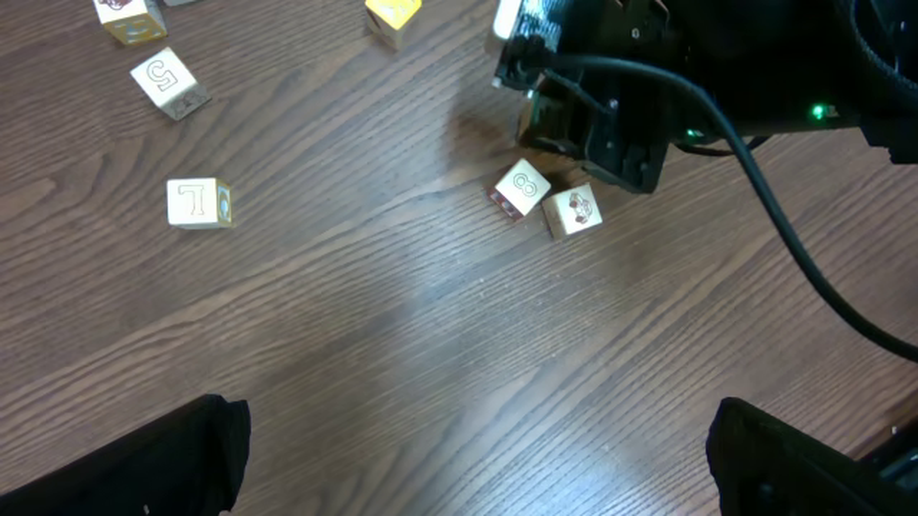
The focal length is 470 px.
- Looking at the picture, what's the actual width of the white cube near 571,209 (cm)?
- 3.6 centimeters
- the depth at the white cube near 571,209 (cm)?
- 33.5 centimeters
